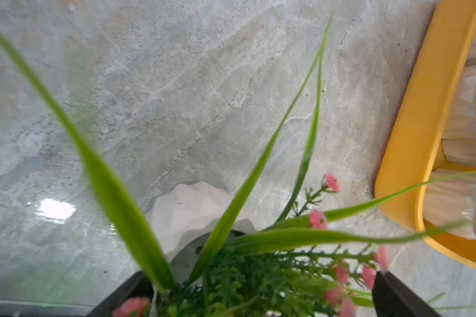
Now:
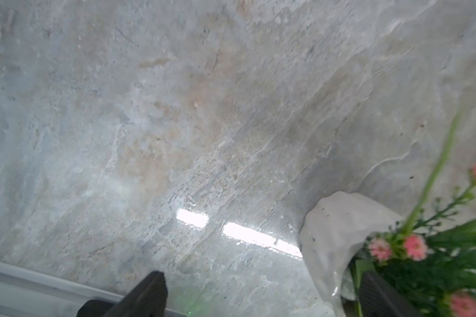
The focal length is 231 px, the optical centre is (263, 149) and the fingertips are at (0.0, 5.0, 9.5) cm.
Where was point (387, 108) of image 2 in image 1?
[297, 68]
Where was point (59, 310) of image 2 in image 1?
out of view
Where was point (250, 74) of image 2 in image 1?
out of view
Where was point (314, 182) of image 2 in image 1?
[225, 132]
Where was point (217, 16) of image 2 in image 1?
out of view
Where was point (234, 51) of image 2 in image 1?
out of view
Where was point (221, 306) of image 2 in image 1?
[98, 284]
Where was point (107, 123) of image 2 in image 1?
out of view
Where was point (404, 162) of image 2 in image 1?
[307, 122]
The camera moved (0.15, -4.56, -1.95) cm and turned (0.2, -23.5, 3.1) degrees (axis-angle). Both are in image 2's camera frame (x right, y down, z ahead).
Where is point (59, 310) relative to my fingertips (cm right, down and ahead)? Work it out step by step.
In image 1: out of view, so can't triangulate
Depth: about 21.9 cm
Right of the camera: about -19.4 cm
Down from the camera: about 14.4 cm
From the fingertips = (right, down, depth) - fingertips = (-19.4, 14.4, 21.9) - (0.0, 5.0, 9.5) = (-19.4, 9.4, 12.4) cm
Would the fingertips close on that exact spot? no
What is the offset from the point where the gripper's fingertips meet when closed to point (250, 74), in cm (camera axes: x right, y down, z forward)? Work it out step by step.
In image 1: out of view, so can't triangulate
Depth: about 21.8 cm
Right of the camera: about -1.3 cm
Down from the camera: about -6.6 cm
From the fingertips = (right, down, depth) - fingertips = (-1.3, -6.6, 21.8) - (0.0, 5.0, 9.5) = (-1.3, -11.6, 12.3) cm
Would the fingertips close on that exact spot? no
